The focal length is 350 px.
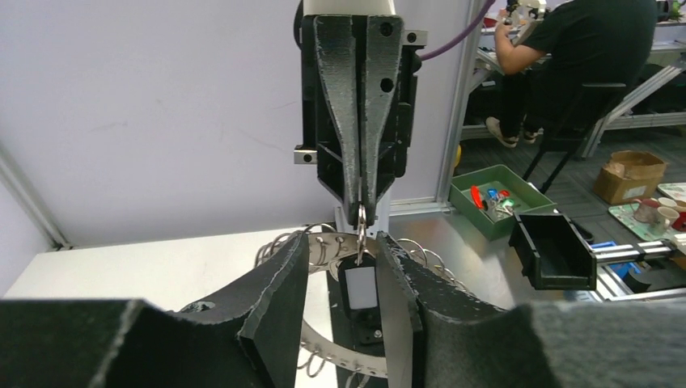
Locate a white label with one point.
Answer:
(361, 289)

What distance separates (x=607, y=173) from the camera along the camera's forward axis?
7.388 feet

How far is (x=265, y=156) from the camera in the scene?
0.824m

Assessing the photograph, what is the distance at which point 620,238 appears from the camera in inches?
80.63

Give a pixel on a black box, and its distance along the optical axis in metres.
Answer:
[550, 251], 0.799 metres

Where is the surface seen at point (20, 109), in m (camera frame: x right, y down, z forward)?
(-0.656, -0.177, 0.696)

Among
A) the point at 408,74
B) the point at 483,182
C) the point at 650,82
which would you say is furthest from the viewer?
the point at 650,82

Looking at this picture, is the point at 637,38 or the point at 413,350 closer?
the point at 413,350

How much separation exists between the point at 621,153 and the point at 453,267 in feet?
7.261

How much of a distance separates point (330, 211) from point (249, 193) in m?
0.215

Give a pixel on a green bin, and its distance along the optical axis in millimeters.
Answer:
[494, 198], 949 millimeters

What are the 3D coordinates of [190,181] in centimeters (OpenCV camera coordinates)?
(-37.6, -3.8, 83.9)

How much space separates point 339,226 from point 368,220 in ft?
2.415

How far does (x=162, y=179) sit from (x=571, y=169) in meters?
2.777

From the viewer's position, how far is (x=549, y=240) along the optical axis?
31.90 inches

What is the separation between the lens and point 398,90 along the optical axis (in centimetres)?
21.8

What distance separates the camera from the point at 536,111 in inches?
71.28

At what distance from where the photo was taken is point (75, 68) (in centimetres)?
66.3

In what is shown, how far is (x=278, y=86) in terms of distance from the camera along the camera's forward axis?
0.732m

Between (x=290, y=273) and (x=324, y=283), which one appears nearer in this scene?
(x=290, y=273)
